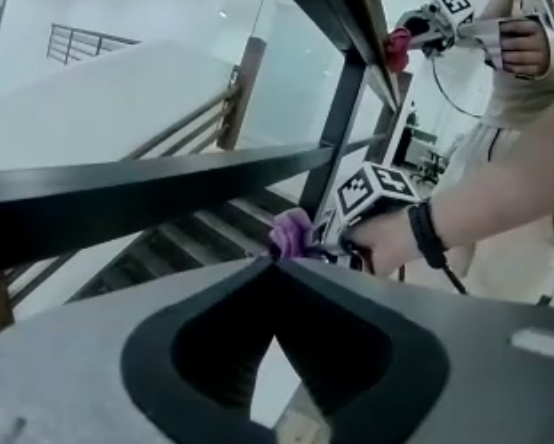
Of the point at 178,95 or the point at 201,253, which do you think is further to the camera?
the point at 201,253

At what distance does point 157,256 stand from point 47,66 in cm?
604.6

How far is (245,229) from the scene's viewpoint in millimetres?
2409

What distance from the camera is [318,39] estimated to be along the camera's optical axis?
3369 mm

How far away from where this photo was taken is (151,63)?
4.756 ft

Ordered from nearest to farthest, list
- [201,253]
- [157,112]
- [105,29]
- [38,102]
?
[38,102]
[157,112]
[201,253]
[105,29]

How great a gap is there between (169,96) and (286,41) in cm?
287.4

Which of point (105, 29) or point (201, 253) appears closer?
point (201, 253)

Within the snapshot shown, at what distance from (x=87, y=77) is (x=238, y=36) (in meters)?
3.159

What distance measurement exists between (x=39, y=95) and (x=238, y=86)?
1.649 meters

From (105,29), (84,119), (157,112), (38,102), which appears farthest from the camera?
(105,29)

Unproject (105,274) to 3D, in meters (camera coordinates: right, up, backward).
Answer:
(-1.302, -0.479, -1.955)

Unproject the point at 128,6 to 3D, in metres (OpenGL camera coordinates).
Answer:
(-2.359, 3.143, -2.849)

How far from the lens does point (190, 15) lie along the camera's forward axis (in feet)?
7.996

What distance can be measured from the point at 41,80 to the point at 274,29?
3779 mm

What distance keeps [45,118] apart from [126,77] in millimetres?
560

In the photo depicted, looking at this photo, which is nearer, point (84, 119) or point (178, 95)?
point (84, 119)

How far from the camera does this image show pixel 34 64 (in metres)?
4.135

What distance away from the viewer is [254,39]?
2.005m

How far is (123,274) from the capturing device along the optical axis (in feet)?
6.778

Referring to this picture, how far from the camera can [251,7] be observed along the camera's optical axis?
3209mm

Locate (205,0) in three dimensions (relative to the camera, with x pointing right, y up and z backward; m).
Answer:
(-0.855, 2.491, -2.302)

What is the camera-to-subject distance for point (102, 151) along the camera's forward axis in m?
1.507
